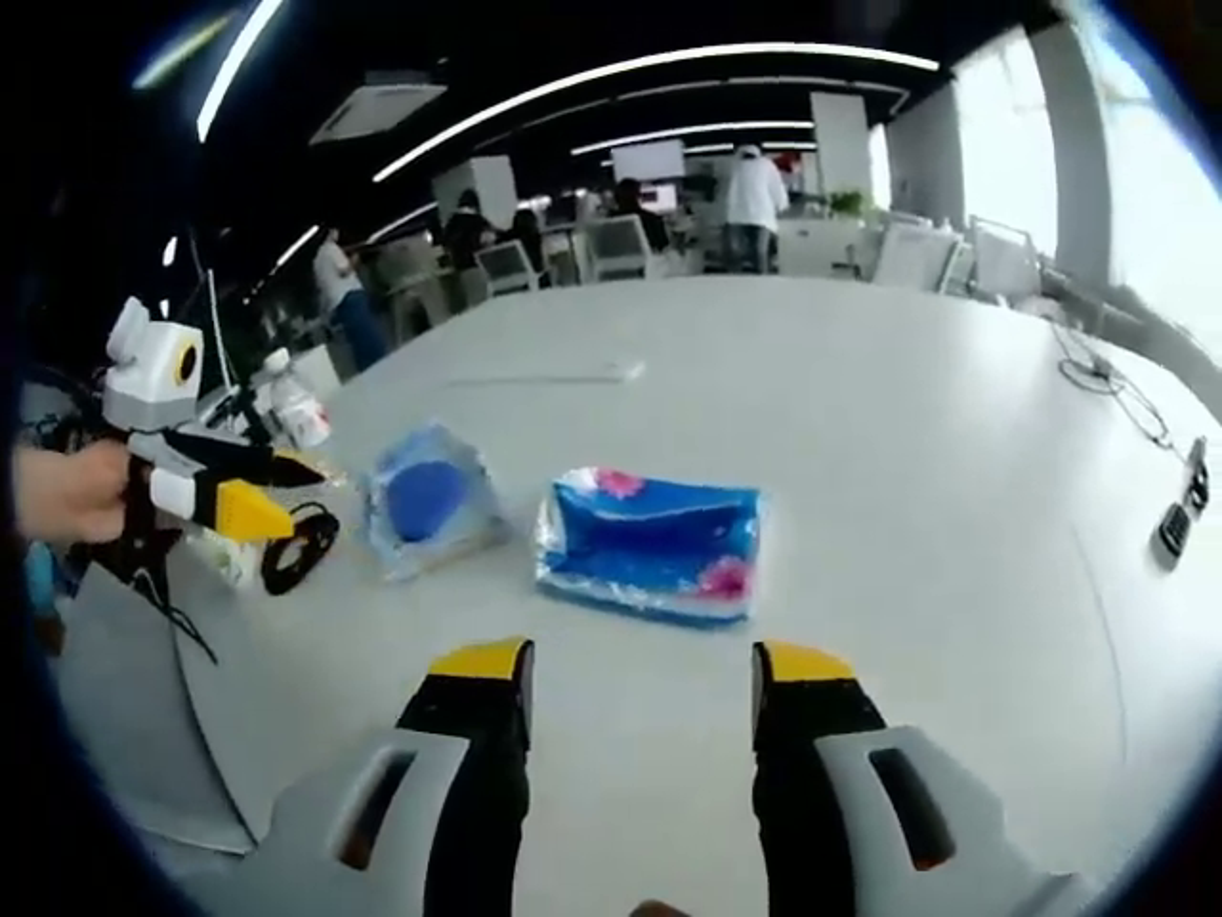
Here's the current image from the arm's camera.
would the blue tissue pack at [625, 543] be more than 10 centimeters across -> yes
What is the distance between the camera and the blue tissue pack at [625, 543]? -> around 24.4 centimeters
